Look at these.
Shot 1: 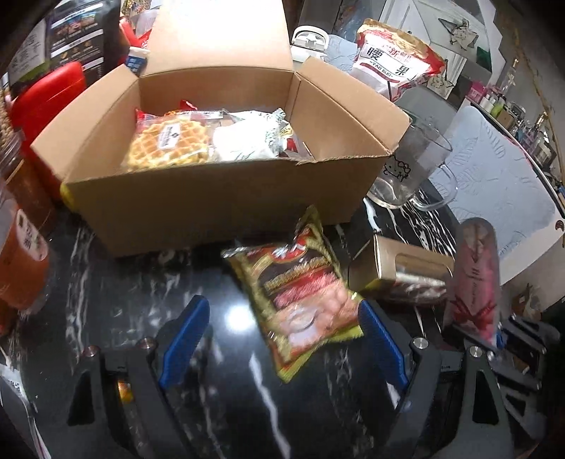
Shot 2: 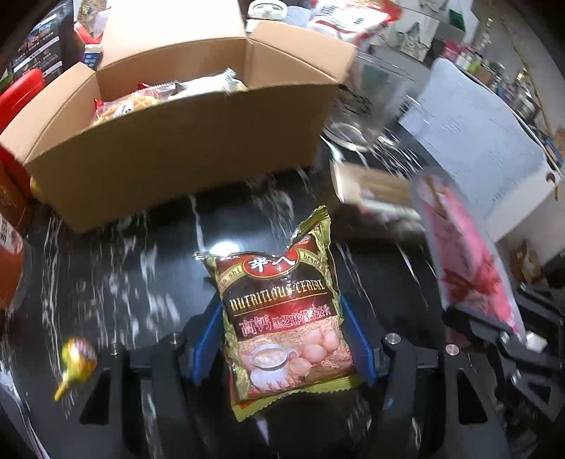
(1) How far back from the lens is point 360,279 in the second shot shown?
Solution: 0.137 m
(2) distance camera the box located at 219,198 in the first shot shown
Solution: 0.127 m
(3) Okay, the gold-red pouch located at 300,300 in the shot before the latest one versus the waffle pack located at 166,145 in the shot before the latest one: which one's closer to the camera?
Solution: the gold-red pouch
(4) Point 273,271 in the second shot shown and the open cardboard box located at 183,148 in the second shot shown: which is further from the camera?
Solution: the open cardboard box located at 183,148 in the second shot shown
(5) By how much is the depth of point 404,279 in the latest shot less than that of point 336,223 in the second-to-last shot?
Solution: 0.070 m
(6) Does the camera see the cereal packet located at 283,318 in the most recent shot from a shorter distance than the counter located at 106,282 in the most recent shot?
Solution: yes
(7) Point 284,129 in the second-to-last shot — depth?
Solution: 0.215 m
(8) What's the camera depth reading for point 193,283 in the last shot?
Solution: 0.120 m
